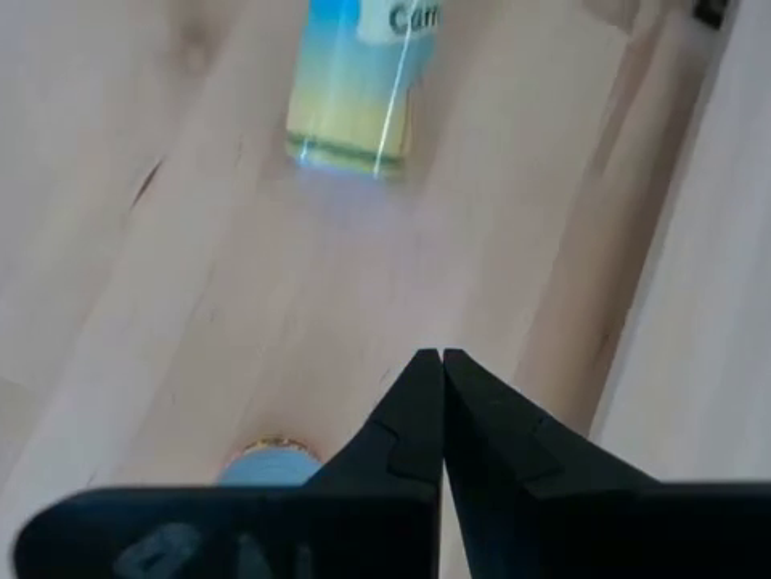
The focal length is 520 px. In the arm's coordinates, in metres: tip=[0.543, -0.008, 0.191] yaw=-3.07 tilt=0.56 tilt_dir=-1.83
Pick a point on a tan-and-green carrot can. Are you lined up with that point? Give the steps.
Tan-and-green carrot can: at (370, 37)
Going straight down, the gripper lands at: (335, 372)
Offset right in the image ≈ 0.005 m
Offset up in the image ≈ 0.157 m
Image right, in the arm's axes = (cos(yaw), sin(yaw)) = (cos(-3.07), sin(-3.07)) = (-0.997, -0.072)
Image up, in the arm's axes = (-sin(yaw), cos(yaw)) = (0.072, -0.997)
Move = offset right * image right + offset up * image up = 0.005 * (-0.997, -0.072) + 0.157 * (0.072, -0.997) = (0.006, -0.157) m
Goal = tip + move = (0.543, -0.008) + (0.006, -0.157) = (0.549, -0.165) m
Length of the move = sqrt(0.006^2 + (-0.157)^2) = 0.157 m
Lined up (within 0.02 m)? 0.157 >= 0.02, so no
